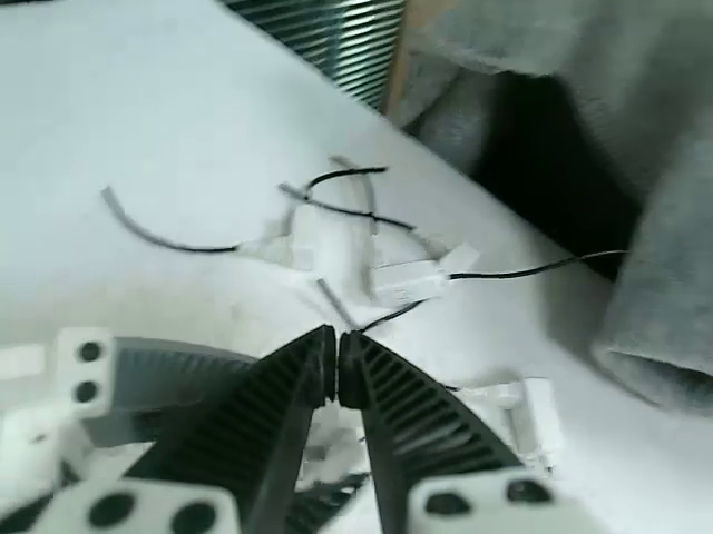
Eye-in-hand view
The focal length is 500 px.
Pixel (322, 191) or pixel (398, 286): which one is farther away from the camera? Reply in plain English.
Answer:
Of pixel (322, 191) and pixel (398, 286), the more remote from the camera is pixel (322, 191).
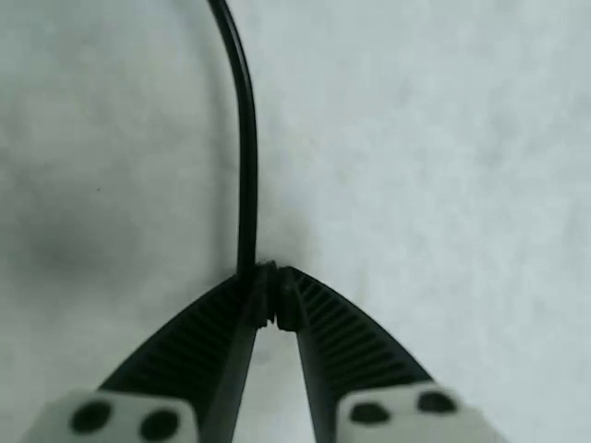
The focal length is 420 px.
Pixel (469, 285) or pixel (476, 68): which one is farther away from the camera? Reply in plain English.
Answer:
Of pixel (469, 285) and pixel (476, 68), the more remote from the camera is pixel (469, 285).
